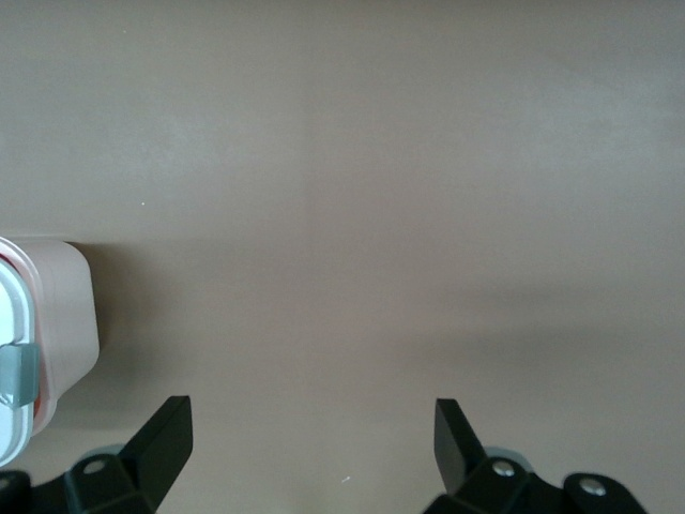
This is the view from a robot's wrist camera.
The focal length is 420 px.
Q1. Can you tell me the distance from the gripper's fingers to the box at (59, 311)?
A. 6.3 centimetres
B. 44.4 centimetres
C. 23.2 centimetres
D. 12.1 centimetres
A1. B

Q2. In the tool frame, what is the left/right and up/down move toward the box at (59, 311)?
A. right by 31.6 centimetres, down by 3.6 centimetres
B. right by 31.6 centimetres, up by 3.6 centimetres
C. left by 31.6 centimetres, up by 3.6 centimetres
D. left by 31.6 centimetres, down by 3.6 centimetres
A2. D

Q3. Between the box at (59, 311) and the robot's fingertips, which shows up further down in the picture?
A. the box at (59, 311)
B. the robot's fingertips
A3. B

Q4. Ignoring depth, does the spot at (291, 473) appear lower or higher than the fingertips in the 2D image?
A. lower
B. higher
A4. A

